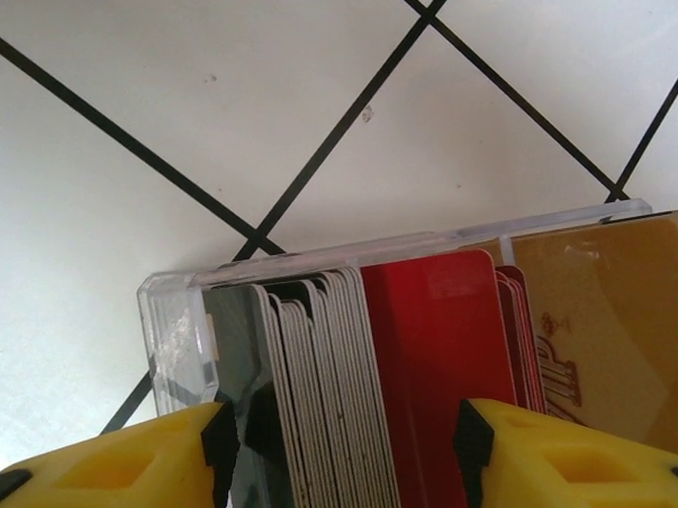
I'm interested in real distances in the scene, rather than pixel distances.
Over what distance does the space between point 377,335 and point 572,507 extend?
43mm

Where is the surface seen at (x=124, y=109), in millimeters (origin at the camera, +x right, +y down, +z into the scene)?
(-64, -43, 131)

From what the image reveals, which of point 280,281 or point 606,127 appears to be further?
point 606,127

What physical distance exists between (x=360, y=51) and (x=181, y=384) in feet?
0.40

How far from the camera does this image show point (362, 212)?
0.486 feet

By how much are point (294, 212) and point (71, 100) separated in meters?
0.07

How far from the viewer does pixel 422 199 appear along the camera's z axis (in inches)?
6.05

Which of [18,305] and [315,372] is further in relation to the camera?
[18,305]

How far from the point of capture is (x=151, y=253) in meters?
0.13

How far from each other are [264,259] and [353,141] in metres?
0.05

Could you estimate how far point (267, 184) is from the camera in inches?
5.54

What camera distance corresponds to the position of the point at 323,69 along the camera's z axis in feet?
0.48

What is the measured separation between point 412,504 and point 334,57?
132 mm

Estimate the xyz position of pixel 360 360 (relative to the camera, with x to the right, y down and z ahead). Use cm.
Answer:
(0.4, 2.1, 8.6)

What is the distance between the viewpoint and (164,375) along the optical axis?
0.13 metres

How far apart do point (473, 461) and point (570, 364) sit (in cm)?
3.4

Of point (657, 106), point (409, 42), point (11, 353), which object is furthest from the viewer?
point (657, 106)

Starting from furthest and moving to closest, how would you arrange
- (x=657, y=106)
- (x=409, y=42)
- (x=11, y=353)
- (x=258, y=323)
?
(x=657, y=106)
(x=409, y=42)
(x=11, y=353)
(x=258, y=323)

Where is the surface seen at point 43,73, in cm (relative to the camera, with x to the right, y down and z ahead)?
(-8.5, -5.2, 12.6)

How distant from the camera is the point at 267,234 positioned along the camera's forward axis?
14.0 cm

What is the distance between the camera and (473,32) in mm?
163

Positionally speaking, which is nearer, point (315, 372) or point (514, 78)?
point (315, 372)

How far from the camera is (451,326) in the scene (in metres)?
0.09
